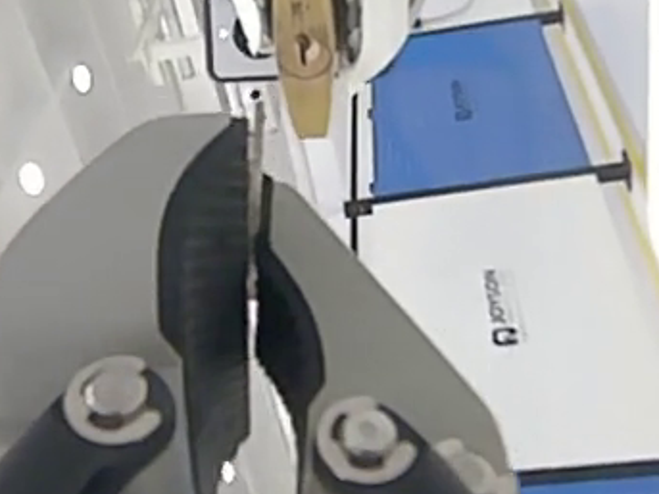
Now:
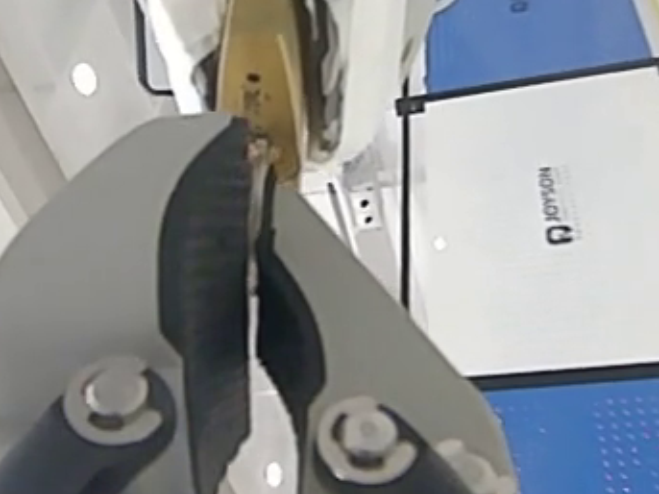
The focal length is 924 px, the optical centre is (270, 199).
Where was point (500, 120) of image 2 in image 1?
[445, 223]
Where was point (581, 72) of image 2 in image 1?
[522, 178]
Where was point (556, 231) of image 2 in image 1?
[501, 333]
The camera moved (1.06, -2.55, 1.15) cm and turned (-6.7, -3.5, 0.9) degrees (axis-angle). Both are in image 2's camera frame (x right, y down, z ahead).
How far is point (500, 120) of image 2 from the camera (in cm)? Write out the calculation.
Same point in image 1: (445, 223)
Lens distortion: small
Without the rotation = (445, 223) rotated by (6.7, 3.5, -0.9) degrees = (505, 111)
Disparity in y = 111 - 120 = -9 px, too small to triangulate
Estimated depth: about 346.2 cm
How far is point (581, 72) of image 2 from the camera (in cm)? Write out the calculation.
Same point in image 1: (522, 178)
Lens distortion: small
Without the rotation = (522, 178) rotated by (6.7, 3.5, -0.9) degrees = (585, 63)
Disparity in y = 63 - 72 = -9 px, too small to triangulate
Estimated depth: about 354.5 cm
